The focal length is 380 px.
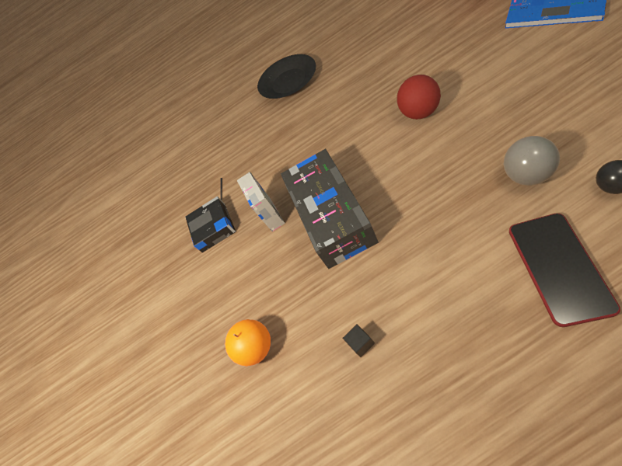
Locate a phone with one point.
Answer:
(563, 271)

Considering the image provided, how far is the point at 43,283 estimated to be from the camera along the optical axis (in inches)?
31.77

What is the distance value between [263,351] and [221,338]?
0.10 m

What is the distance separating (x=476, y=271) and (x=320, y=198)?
241 mm

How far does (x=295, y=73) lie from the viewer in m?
0.86

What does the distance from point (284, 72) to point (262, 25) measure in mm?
259

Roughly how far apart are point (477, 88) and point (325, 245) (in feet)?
1.31

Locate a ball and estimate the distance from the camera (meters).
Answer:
[418, 96], 0.612 meters

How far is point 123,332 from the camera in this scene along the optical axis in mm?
661

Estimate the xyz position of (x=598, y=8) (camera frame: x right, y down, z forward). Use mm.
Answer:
(485, -378, 638)

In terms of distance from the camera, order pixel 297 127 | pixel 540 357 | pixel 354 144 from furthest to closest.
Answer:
pixel 297 127, pixel 354 144, pixel 540 357

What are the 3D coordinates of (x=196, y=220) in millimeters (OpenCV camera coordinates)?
(-212, -24, 697)

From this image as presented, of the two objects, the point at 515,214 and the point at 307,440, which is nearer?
the point at 307,440

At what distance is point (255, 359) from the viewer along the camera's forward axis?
0.51 metres

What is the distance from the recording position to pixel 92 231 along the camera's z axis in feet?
2.74

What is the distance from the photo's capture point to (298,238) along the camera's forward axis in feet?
2.07

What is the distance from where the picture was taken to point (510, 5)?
28.16 inches

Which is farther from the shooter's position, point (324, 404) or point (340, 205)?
point (340, 205)

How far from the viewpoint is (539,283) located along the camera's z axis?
46.0 cm

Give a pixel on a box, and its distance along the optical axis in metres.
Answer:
[328,210], 0.561 metres
